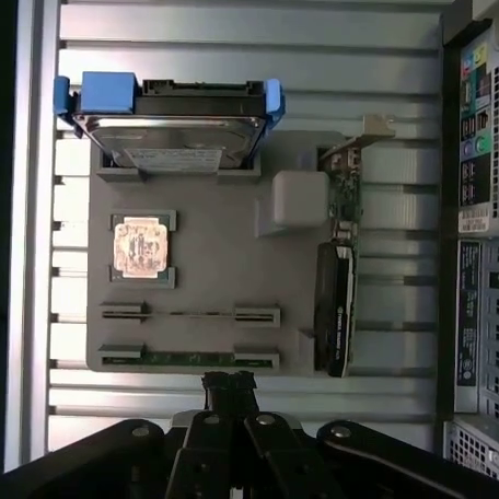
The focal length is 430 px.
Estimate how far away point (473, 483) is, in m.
0.081
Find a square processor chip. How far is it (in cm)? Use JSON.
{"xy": [141, 245], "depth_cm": 35.1}
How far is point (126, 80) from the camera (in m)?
0.214
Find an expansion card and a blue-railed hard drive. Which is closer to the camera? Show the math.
Expansion card: pixel (338, 291), depth ≈ 28.9 cm
Blue-railed hard drive: pixel (169, 132), depth ≈ 23.3 cm
Comparison: 23.3 < 28.9
Answer: blue-railed hard drive
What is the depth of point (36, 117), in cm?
37.8
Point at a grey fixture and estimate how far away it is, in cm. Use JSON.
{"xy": [212, 258], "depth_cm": 36.3}
